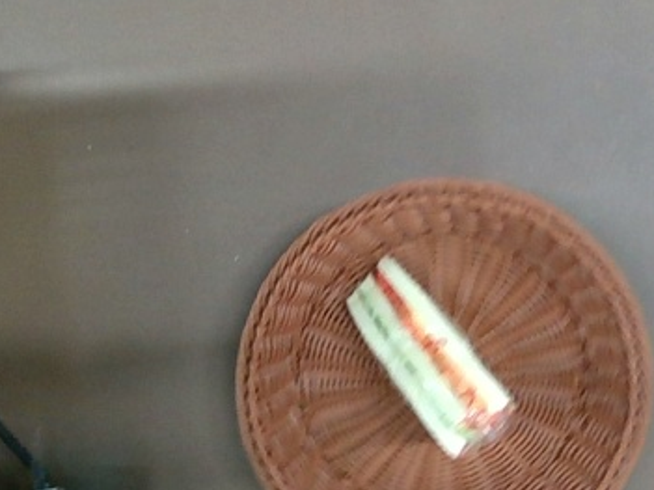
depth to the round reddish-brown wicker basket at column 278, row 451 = 52.5 cm
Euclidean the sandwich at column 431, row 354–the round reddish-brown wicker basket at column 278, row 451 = 14.3 cm
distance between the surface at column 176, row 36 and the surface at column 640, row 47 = 35.1 cm
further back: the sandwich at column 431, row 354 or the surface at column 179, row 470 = The surface at column 179, row 470
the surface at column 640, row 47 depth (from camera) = 53.9 cm
